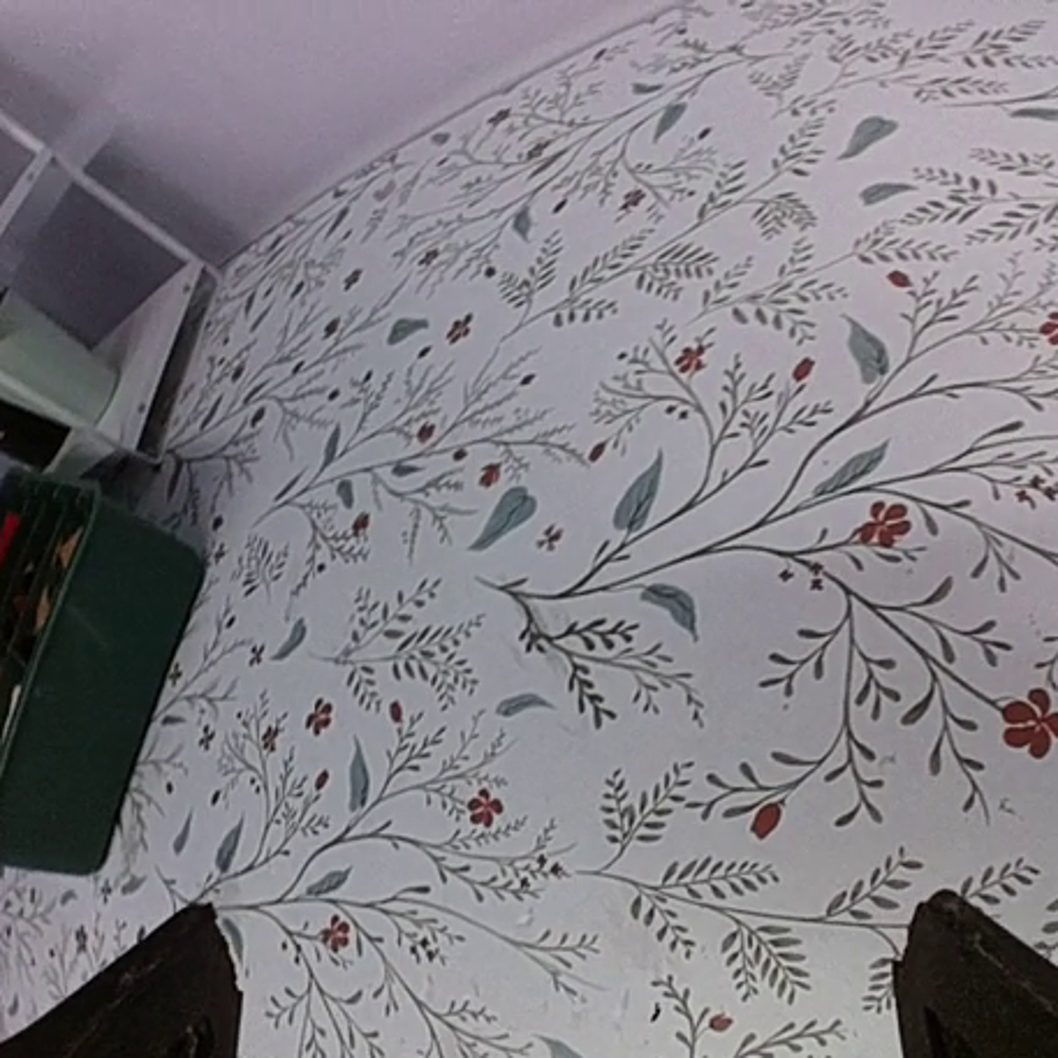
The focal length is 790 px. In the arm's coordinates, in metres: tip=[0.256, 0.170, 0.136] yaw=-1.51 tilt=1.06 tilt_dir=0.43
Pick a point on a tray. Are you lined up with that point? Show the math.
Tray: pixel (47, 695)
Going straight down, the gripper lands at: (828, 933)
Gap right in the image ≈ -0.365 m
Gap up in the image ≈ 0.112 m
Image right, in the arm's axes = (cos(yaw), sin(yaw)) = (cos(-1.51), sin(-1.51)) = (0.061, -0.998)
Image up, in the arm's axes = (-sin(yaw), cos(yaw)) = (0.998, 0.061)
Move = gap right × image right + gap up × image up = -0.365 × (0.061, -0.998) + 0.112 × (0.998, 0.061) = (0.090, 0.371) m
Target = tip + move = (0.256, 0.170) + (0.090, 0.371) = (0.346, 0.541) m
Length of the move = √(0.090² + 0.371²) = 0.382 m
Lined up (within 0.02 m)? 0.382 ≥ 0.02, so no
